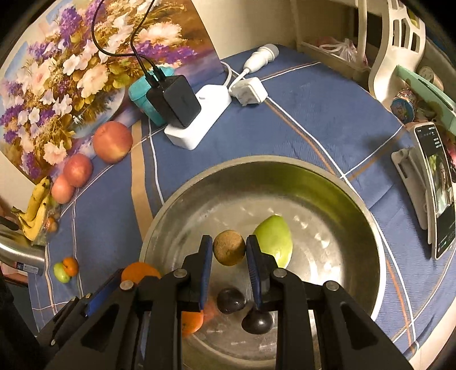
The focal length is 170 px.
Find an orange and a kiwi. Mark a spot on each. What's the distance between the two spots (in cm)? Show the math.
Orange: at (135, 271), depth ≈ 11.6 cm
Kiwi: at (228, 244), depth ≈ 12.0 cm
Gap in the image plane ≈ 7.8 cm
Depth gap = 12.0 − 11.6 = 0.4 cm
Straight-line distance = √(gap in the image plane² + depth gap²) = √(7.8² + 0.4²) = 7.8 cm
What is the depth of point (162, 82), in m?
0.168
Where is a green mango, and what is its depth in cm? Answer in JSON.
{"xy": [273, 234], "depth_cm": 13.4}
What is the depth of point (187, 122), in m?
0.212
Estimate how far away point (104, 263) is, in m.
0.204
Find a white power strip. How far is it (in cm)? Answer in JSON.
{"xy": [214, 98], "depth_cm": 23.3}
